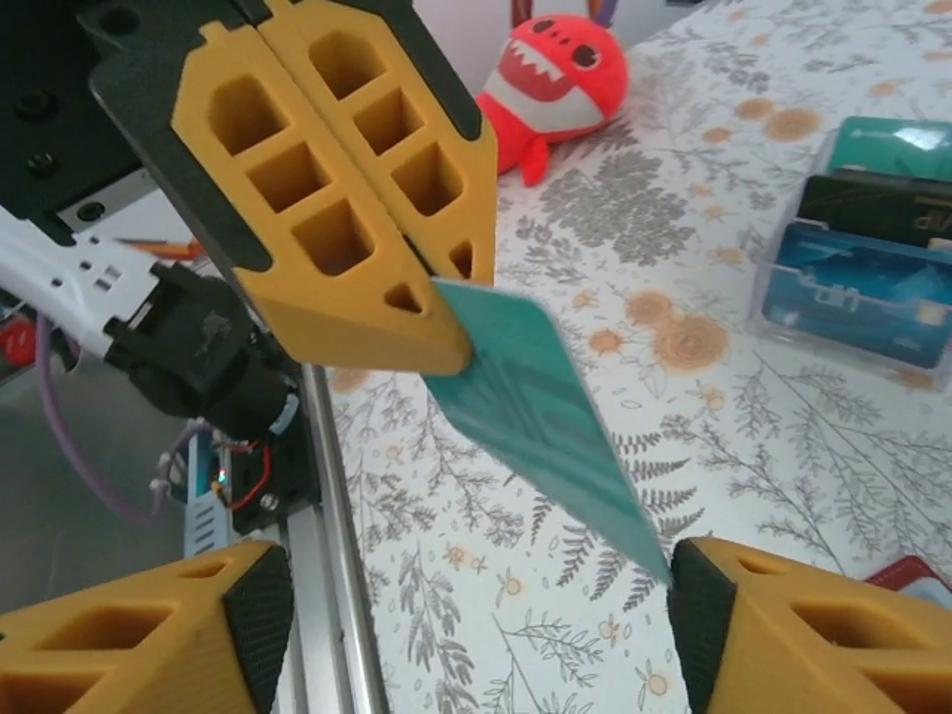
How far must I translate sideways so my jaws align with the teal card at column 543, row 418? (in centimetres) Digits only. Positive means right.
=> +1.0
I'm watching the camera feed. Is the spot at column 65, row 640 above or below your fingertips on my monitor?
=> below
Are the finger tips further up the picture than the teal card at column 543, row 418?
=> no
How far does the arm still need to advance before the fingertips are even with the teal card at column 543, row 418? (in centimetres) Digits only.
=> 1.4
